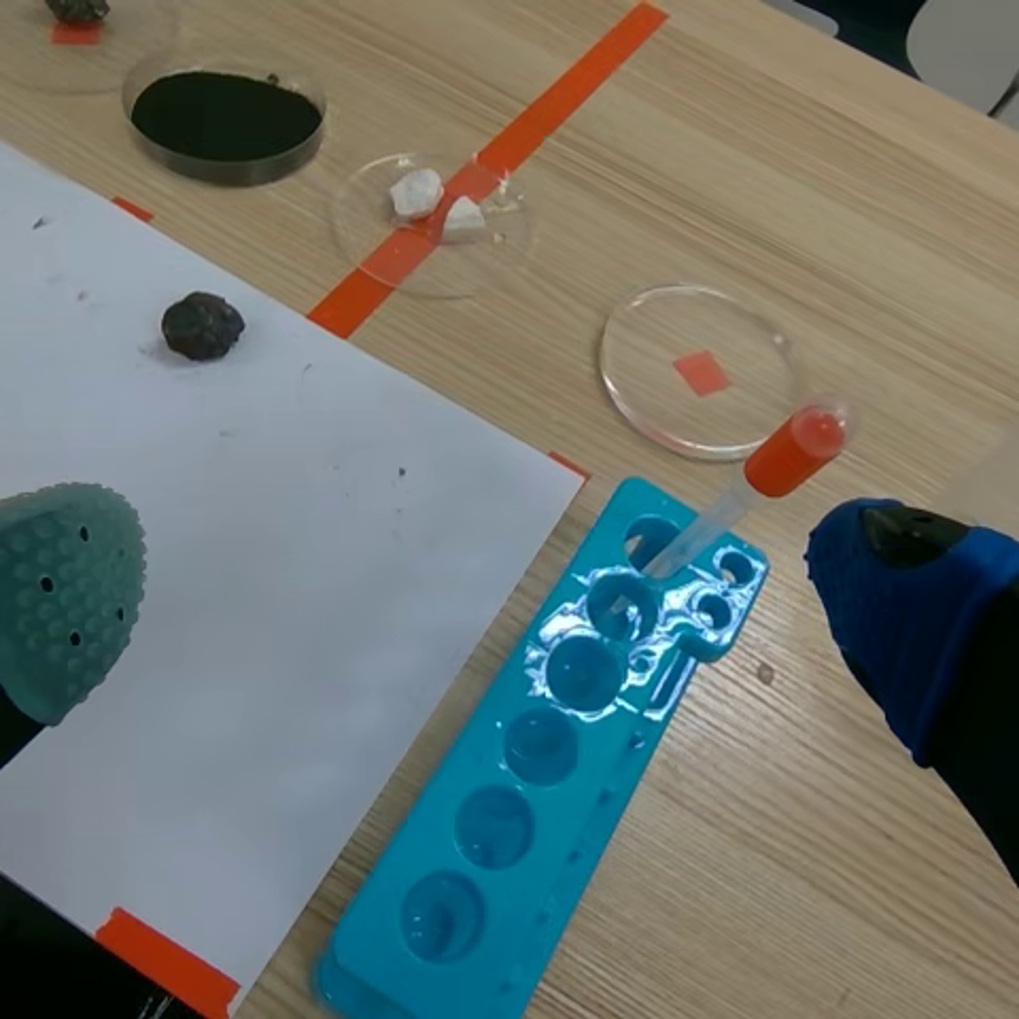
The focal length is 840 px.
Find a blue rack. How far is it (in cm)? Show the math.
Position in the image: (565, 744)
Edges: (463, 730), (616, 822)
Apparent span = sqrt((616 - 463)^2 + (822 - 730)^2) = 179 px
True span ≈ 5.6 cm
Depth = focal length * true span / apparent span = 840 * 5.6 / 179 = 26.3 cm
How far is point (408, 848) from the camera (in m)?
0.24
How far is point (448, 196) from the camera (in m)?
0.39
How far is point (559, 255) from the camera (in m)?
0.39
